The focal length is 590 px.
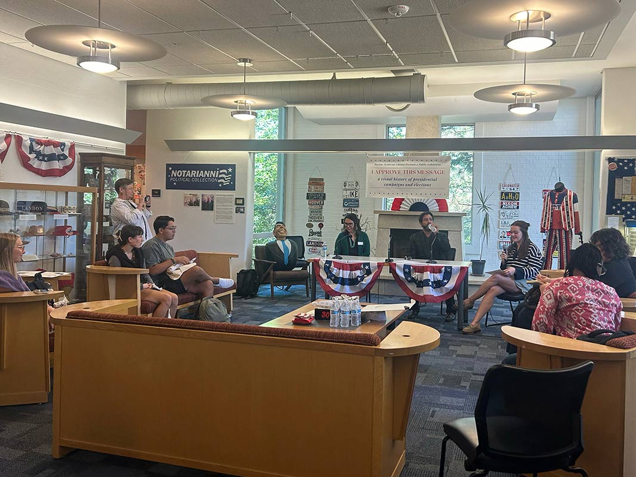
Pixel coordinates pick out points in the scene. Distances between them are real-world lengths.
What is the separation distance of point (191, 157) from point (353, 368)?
808 cm

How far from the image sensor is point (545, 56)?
6.79 metres

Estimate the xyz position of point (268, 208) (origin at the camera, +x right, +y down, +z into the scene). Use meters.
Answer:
(-1.05, -0.63, 12.34)

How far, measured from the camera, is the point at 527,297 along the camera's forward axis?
4.85 meters

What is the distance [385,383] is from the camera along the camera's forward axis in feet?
9.10

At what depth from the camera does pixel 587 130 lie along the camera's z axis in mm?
10481

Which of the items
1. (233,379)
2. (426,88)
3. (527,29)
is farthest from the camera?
(426,88)

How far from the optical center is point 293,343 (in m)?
2.90

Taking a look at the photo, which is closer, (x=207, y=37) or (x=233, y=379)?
(x=233, y=379)

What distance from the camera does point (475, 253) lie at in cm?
1107

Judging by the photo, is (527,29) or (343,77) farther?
(343,77)

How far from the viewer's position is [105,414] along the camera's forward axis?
3.28m

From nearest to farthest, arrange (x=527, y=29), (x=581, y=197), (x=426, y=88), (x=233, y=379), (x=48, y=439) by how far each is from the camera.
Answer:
(x=233, y=379) < (x=48, y=439) < (x=527, y=29) < (x=426, y=88) < (x=581, y=197)

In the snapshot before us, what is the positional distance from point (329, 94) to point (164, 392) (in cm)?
592

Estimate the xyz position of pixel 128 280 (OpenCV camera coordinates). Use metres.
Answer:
(-1.79, 0.40, 5.53)

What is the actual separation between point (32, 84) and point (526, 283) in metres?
6.45

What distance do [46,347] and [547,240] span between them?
7.49 m

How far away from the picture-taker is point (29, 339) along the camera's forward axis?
13.9 feet

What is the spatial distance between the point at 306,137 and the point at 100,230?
17.6 feet

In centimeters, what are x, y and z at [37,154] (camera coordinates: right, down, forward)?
(-346, -103, 718)

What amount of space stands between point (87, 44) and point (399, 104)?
4.92 meters

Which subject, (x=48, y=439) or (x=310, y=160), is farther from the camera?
(x=310, y=160)

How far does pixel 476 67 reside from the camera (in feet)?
28.3
